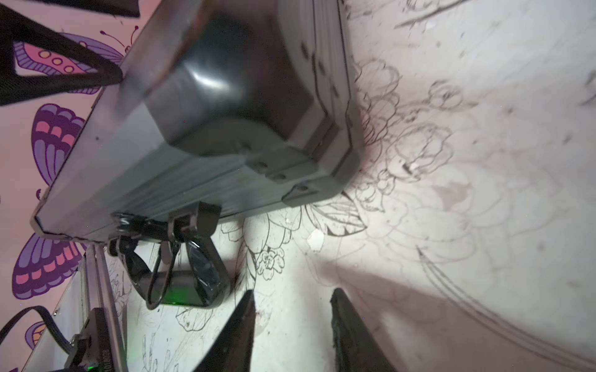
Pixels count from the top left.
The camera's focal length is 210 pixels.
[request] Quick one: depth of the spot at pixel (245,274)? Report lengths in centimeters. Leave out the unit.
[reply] 15.2
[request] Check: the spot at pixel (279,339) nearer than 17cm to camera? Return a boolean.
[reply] true
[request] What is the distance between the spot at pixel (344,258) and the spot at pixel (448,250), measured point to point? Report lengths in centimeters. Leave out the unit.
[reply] 4.7
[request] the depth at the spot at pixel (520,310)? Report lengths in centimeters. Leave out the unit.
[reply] 7.2
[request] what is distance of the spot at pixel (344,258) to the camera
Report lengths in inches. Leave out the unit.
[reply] 4.5
